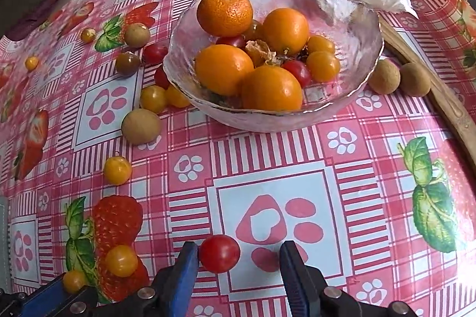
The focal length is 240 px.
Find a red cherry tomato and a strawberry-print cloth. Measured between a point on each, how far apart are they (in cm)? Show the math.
Red cherry tomato: at (219, 251), depth ≈ 11.8 cm
Strawberry-print cloth: at (341, 187), depth ≈ 13.0 cm
Difference in the image plane ≈ 7.7 cm
Depth difference = 13.0 - 11.8 = 1.2 cm
Total distance = √(difference in the image plane² + depth difference²) = √(7.7² + 1.2²) = 7.8 cm
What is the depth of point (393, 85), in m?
0.122
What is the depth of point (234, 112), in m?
0.097
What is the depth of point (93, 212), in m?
0.156
